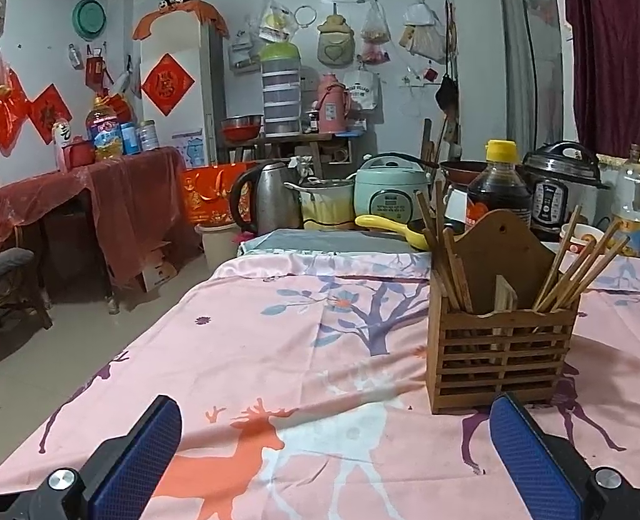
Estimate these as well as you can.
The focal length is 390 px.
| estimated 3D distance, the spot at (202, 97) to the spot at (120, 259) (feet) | 4.1 |
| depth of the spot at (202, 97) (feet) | 7.6 |
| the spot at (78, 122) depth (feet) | 7.8 |
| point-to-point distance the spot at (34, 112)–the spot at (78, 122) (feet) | 1.5 |
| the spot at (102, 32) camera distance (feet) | 7.8 |
